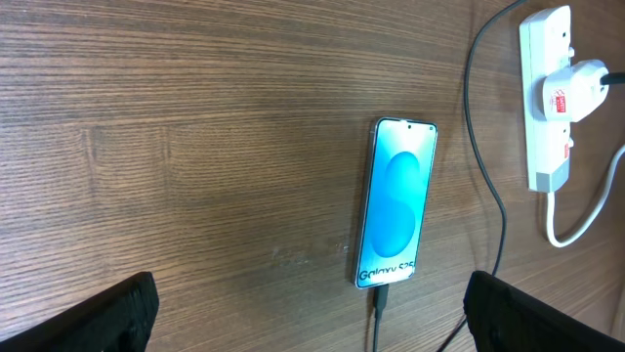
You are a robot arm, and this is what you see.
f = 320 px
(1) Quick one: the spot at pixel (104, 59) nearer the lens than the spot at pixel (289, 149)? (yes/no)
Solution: Yes.
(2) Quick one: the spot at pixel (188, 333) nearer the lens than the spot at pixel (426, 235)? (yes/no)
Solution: Yes.
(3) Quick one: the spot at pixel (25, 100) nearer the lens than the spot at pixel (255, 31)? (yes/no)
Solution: Yes.
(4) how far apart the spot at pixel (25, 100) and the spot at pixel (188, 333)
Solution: 6.4 inches.
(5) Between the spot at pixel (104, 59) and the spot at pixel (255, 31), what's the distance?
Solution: 3.3 inches.
